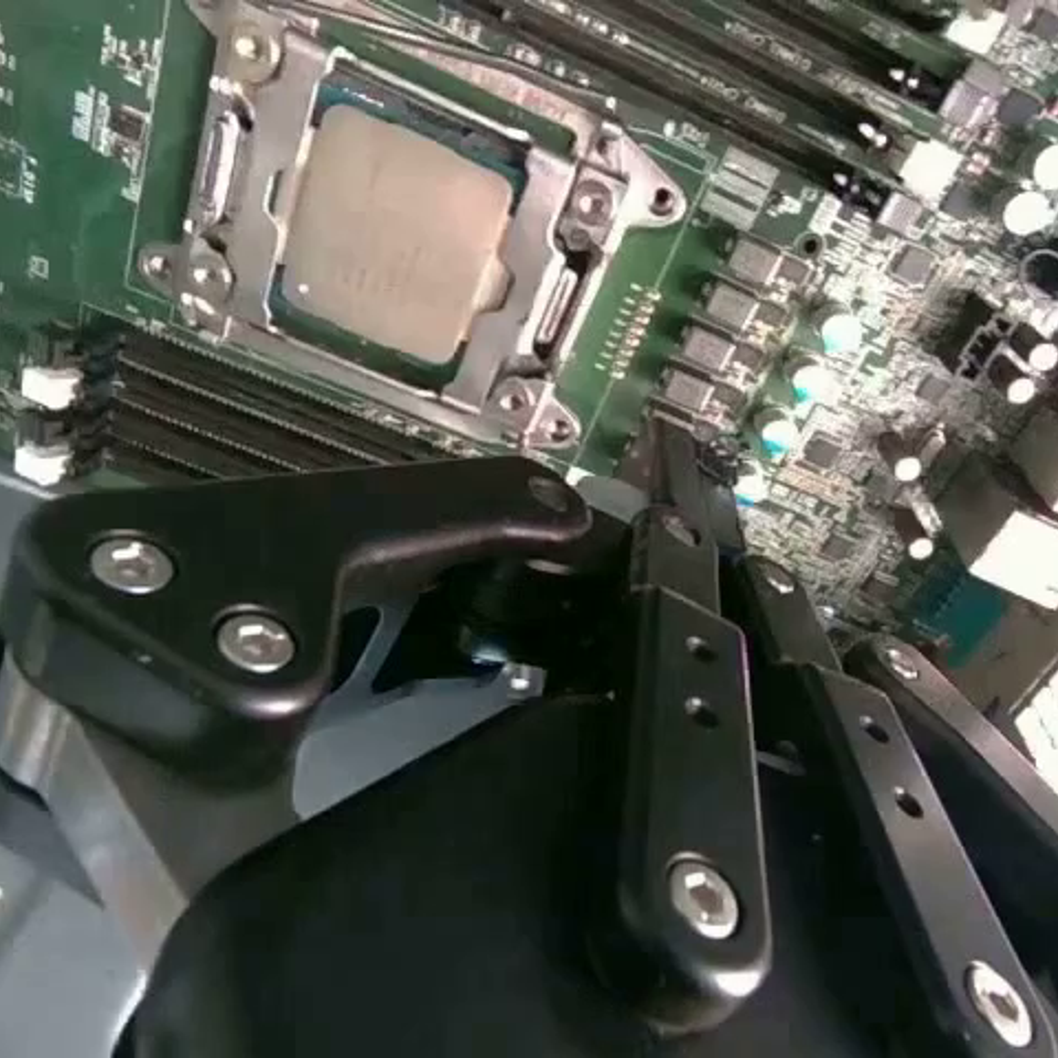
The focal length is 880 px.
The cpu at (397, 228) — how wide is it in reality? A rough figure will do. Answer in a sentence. Width-wise, the cpu at (397, 228) comes in at 4 centimeters.
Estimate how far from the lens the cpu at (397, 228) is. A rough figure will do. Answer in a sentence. The cpu at (397, 228) appears at a camera distance of 18 centimeters.
